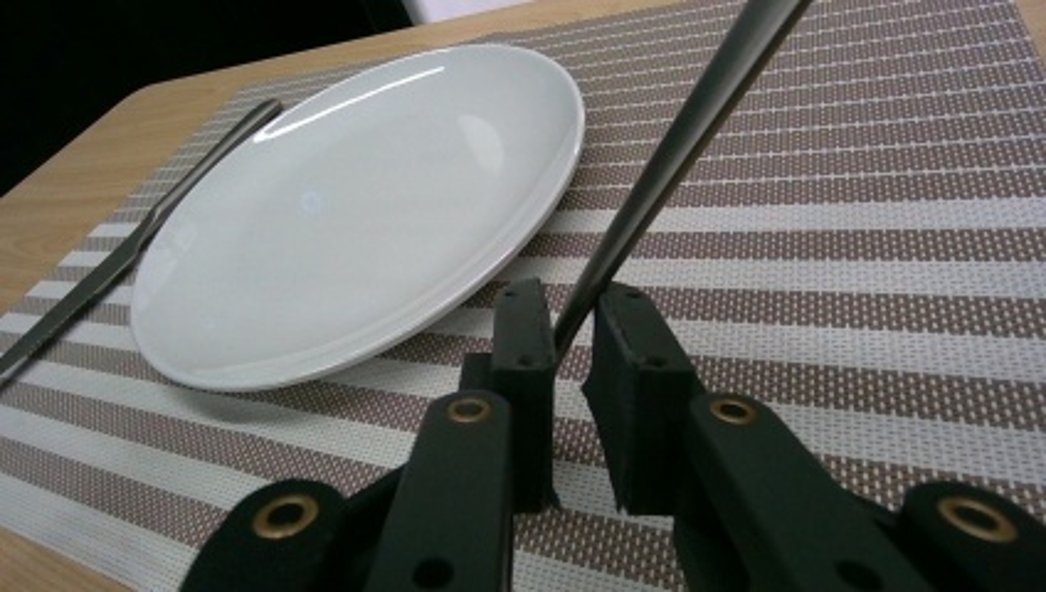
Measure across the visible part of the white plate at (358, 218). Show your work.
Actual size ≈ 18.9 cm
Edges: (148, 362), (567, 74)
Size in pixels = √((567 - 148)² + (362 - 74)²) = 508 px
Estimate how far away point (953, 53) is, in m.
0.180
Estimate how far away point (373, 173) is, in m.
0.244
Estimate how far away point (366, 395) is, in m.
0.167
